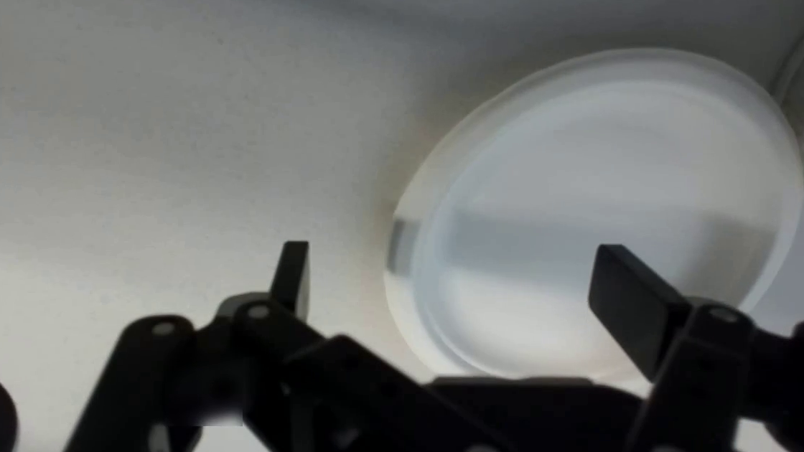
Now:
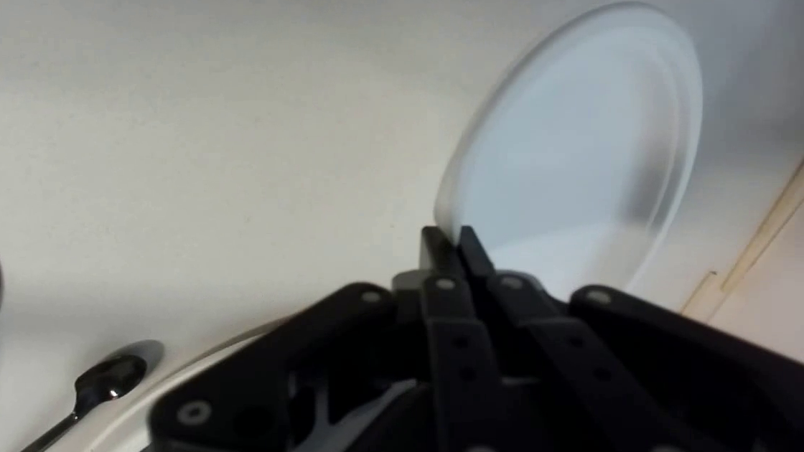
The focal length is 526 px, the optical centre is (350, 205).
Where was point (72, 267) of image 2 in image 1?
hidden
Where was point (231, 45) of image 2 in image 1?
hidden
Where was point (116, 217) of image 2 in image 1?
hidden
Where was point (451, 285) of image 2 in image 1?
on the gripper
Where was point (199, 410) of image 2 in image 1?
on the gripper
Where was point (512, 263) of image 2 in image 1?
out of view
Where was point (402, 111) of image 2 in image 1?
[477, 326]
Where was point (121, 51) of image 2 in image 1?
[181, 242]
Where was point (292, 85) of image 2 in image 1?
[359, 289]
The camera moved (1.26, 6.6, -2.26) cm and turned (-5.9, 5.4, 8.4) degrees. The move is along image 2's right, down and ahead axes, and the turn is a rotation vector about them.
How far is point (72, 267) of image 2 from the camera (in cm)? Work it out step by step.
In image 1: hidden, so can't triangulate
Depth by eye ≈ 26.2 cm
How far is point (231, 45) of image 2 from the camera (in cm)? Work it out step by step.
In image 1: hidden, so can't triangulate
Depth by eye ≈ 21.8 cm
